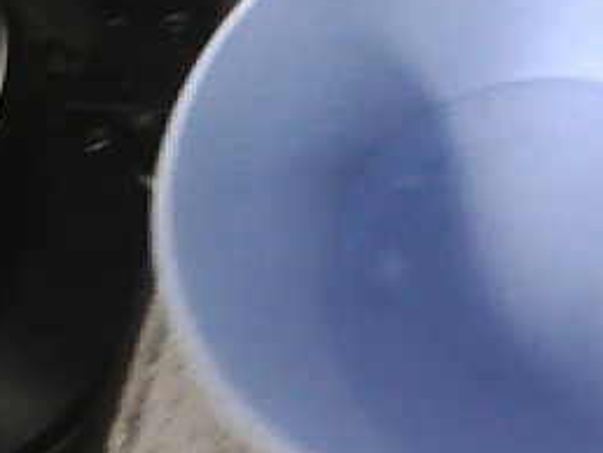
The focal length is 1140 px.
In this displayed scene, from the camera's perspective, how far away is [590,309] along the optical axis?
10.61 inches

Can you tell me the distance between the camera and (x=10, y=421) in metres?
0.305

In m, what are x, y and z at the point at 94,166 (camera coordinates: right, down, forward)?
(-0.057, -0.017, 0.334)

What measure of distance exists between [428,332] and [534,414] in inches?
1.29

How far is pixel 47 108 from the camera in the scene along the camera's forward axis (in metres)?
0.348

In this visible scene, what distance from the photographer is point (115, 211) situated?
32.6 cm

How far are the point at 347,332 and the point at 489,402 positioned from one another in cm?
3.8

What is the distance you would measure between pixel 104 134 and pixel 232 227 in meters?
0.102

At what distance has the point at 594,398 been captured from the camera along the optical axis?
0.259m

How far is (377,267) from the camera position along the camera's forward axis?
28.1 cm

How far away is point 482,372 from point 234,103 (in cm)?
8.5

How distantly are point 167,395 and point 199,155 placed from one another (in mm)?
81

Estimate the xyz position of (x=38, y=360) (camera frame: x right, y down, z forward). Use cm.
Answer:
(-6.6, 3.5, 31.0)

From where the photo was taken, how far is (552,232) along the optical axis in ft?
0.917

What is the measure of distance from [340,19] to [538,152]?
0.206ft

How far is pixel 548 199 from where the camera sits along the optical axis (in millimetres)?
283

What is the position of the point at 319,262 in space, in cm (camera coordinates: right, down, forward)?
(0.4, 0.9, 27.3)

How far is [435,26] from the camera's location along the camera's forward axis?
0.274 metres
